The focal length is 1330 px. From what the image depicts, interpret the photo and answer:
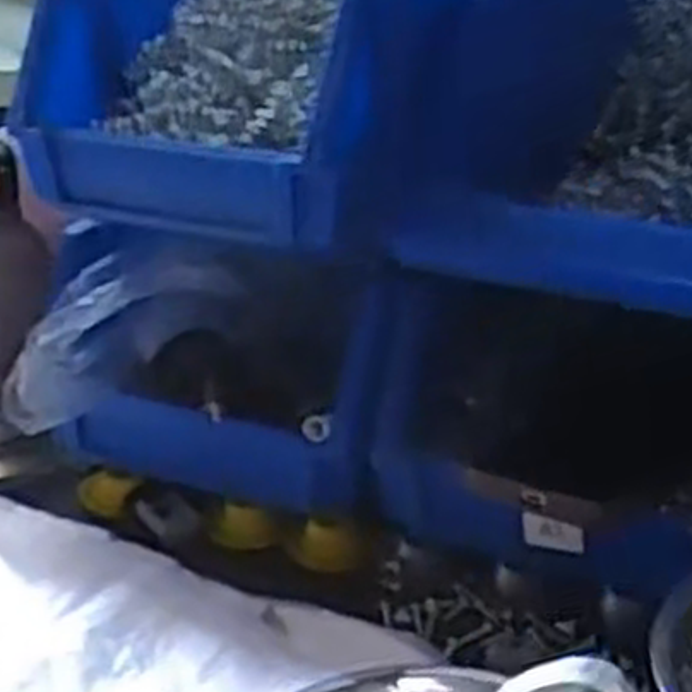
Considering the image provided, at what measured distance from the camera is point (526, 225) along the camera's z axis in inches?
25.39

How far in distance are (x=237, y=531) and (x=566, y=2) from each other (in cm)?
34.8

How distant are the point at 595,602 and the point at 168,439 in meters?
0.25

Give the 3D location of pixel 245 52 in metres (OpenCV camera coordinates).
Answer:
(-0.053, -0.154, 0.710)

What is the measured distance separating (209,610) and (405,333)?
0.17 meters

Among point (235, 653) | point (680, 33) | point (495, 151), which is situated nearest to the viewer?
point (235, 653)

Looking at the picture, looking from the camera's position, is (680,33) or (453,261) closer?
(453,261)

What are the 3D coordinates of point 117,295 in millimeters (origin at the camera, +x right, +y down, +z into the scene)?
(-123, -27, 724)

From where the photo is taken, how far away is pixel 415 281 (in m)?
0.67

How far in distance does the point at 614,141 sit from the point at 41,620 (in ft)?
1.40

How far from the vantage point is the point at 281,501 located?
0.73 m

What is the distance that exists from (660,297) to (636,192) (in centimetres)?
14.0

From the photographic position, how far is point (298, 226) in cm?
62.8

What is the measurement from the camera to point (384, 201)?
0.66 meters

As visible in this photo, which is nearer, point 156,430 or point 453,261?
point 453,261

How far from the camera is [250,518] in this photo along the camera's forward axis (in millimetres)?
736

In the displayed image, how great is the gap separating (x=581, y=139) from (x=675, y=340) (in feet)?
0.51

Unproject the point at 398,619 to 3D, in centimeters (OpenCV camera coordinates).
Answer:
(2.6, 13.8, 66.7)

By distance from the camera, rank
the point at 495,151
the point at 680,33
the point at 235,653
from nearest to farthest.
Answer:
the point at 235,653 → the point at 495,151 → the point at 680,33

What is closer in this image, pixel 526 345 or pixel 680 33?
pixel 526 345

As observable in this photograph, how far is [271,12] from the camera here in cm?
73.2

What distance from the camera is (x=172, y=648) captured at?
0.64m

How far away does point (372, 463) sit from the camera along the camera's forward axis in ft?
2.24
